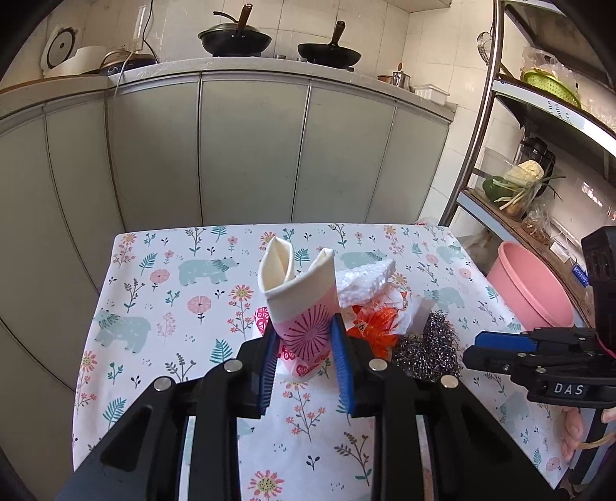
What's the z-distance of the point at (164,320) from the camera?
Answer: 17.7 cm
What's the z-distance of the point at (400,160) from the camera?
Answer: 100.0 cm
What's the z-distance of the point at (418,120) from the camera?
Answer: 87.3 cm
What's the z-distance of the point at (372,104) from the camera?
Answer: 78.7 cm
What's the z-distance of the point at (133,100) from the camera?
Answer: 51.0 cm
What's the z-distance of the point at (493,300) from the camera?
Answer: 25.7 cm
